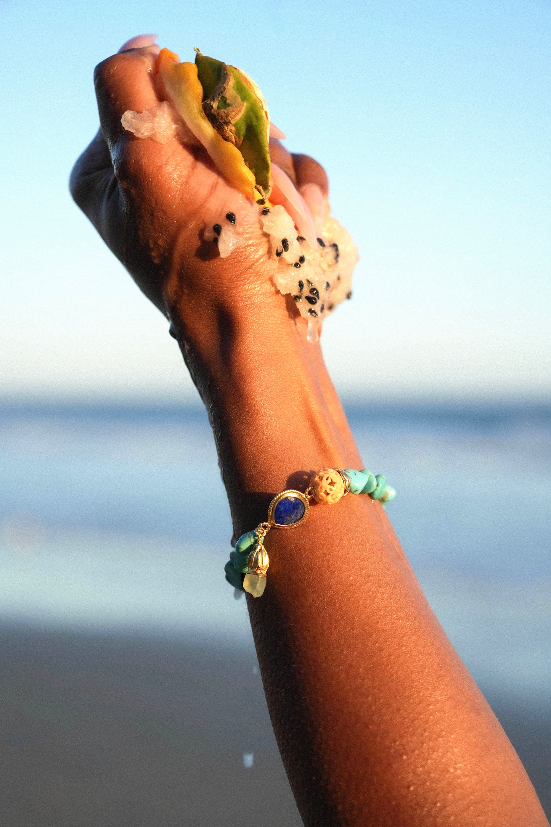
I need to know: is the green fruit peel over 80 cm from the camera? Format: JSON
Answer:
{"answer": false}
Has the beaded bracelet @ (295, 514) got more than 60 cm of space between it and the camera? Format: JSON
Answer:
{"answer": false}
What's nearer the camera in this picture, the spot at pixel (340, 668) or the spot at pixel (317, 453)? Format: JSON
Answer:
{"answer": "spot at pixel (340, 668)"}
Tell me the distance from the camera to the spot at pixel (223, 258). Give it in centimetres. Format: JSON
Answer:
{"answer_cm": 34.6}
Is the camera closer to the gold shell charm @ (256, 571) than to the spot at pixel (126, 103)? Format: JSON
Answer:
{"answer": true}
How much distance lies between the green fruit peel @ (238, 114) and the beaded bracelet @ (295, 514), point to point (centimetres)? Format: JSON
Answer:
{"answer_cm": 16.5}
